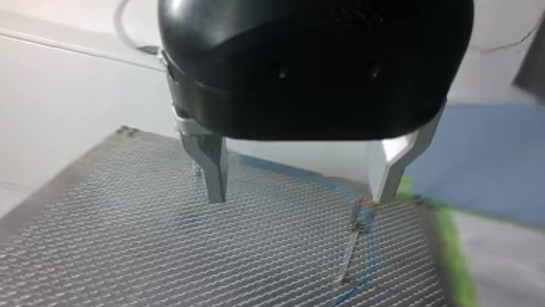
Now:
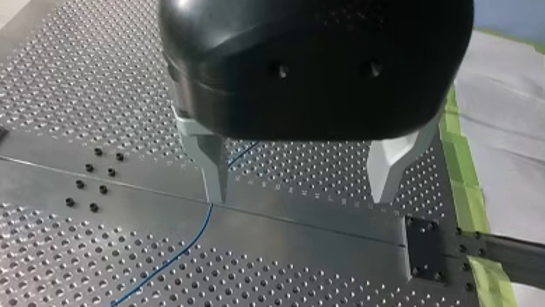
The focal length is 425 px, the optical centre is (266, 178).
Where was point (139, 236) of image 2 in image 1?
out of view
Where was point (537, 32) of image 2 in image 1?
[544, 219]
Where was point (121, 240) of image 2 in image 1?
out of view
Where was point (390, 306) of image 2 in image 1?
out of view
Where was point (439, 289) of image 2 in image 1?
out of view
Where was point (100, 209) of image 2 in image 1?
out of view
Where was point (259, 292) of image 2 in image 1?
out of view
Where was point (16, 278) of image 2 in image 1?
out of view
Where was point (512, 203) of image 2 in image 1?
out of view
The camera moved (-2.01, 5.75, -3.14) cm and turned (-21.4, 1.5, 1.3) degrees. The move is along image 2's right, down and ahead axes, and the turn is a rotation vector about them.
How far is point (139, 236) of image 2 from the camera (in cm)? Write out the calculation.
In image 1: out of view, so can't triangulate
Depth: about 52.5 cm
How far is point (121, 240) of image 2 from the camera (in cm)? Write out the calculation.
In image 1: out of view, so can't triangulate
Depth: about 51.7 cm
